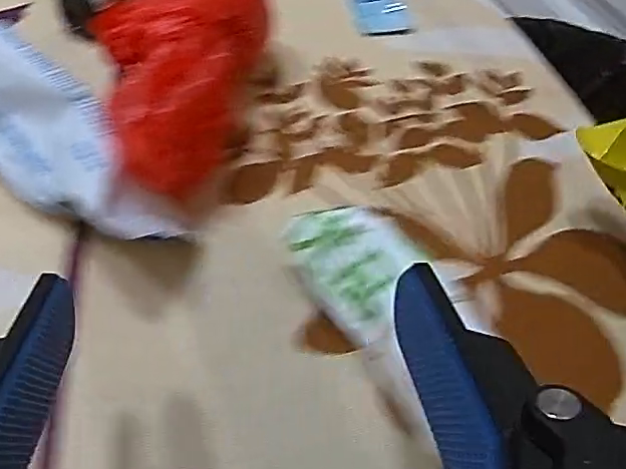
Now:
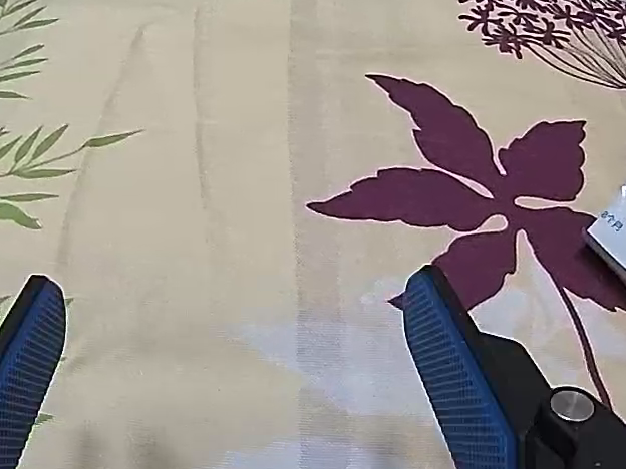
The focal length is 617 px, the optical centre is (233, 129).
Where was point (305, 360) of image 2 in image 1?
out of view
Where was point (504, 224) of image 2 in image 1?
out of view
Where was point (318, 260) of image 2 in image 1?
out of view
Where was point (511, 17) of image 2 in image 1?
out of view
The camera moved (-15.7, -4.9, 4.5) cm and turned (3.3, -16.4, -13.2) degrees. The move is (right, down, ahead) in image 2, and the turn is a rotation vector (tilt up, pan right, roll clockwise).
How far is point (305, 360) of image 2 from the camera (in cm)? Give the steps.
In image 1: out of view, so can't triangulate
Depth: about 16.2 cm
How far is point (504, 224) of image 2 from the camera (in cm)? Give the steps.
In image 1: out of view, so can't triangulate
Depth: about 19.9 cm
